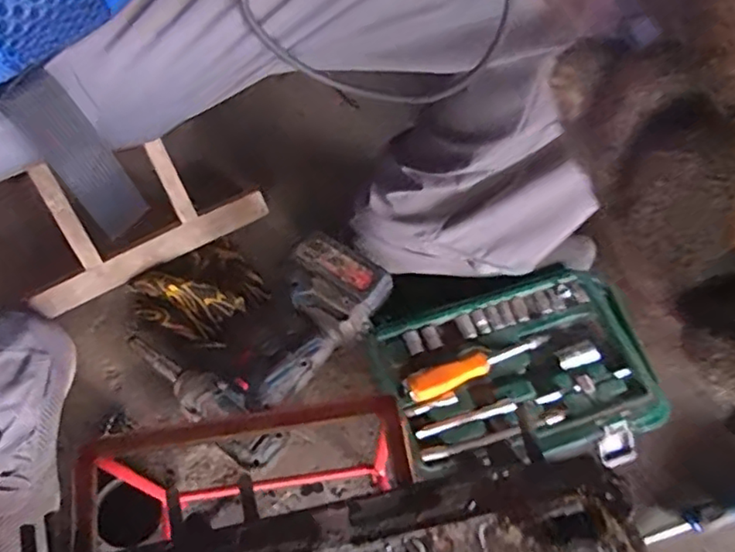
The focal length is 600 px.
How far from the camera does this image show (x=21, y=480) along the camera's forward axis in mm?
511

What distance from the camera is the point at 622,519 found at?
0.790 feet

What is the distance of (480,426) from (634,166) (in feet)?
1.49

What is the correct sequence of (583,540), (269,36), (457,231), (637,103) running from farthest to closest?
1. (457,231)
2. (269,36)
3. (583,540)
4. (637,103)

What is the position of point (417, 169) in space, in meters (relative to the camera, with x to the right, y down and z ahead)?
(0.039, -0.087, 0.516)

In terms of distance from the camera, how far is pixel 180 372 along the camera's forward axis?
1.943 feet

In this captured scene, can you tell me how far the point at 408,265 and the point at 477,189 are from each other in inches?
5.77

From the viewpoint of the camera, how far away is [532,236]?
1.764ft

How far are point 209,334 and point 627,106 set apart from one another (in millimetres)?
542

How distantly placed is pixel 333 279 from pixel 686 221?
477 mm

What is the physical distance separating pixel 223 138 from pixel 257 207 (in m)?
0.15

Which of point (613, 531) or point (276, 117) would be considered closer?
point (613, 531)

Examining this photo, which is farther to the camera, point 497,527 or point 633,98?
point 497,527

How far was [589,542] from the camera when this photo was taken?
23.7 cm

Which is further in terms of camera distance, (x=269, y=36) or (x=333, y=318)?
(x=333, y=318)

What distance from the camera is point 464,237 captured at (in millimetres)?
570

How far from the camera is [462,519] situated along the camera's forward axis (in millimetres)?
240

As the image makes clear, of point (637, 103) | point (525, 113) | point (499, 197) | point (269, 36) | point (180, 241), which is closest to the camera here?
point (637, 103)

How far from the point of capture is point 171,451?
57.7 cm

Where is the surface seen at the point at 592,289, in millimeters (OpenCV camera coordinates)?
(224, 16, 633)

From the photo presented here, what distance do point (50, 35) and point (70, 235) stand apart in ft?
1.28

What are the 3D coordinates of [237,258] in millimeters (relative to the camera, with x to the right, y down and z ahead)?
(-151, -19, 684)

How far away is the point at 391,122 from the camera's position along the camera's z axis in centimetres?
74.3
